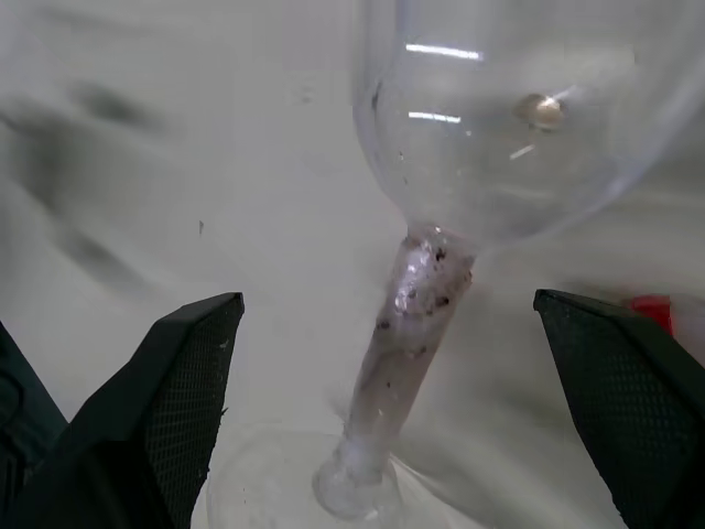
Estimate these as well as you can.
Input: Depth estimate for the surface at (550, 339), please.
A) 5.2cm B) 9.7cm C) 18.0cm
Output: B)
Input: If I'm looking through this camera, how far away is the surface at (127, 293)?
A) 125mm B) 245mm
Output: B)
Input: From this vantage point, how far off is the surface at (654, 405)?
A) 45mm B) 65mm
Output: B)
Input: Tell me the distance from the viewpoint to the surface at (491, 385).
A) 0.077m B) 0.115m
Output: B)
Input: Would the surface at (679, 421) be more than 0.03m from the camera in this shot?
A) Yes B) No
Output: A)
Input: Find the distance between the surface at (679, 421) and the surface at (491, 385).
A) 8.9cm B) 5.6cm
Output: B)
